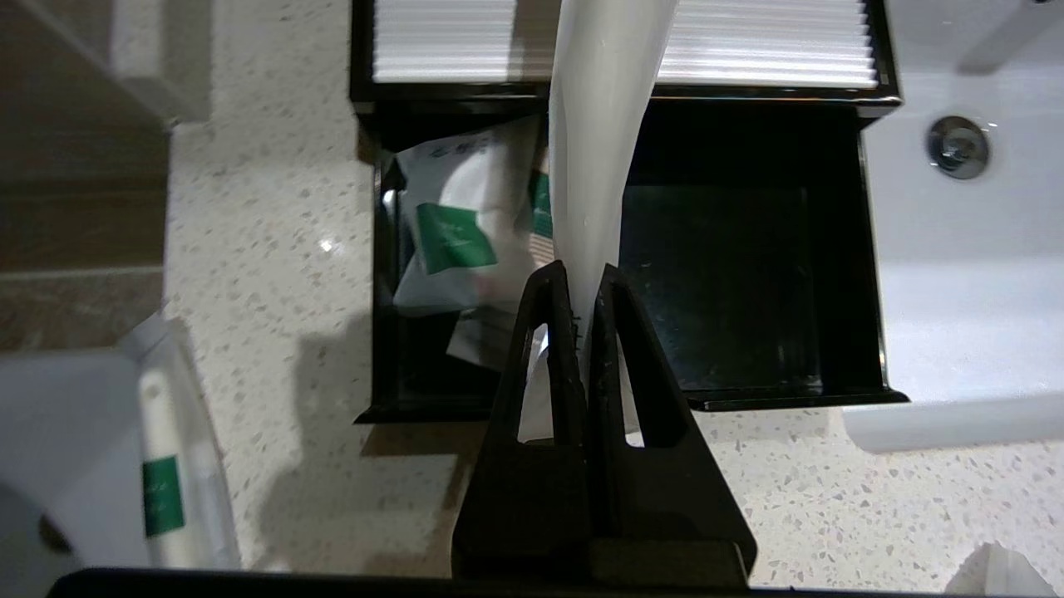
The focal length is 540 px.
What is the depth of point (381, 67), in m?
0.20
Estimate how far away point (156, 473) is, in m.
0.21
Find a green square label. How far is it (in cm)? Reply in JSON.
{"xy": [455, 246], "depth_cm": 21.6}
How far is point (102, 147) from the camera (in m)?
0.26
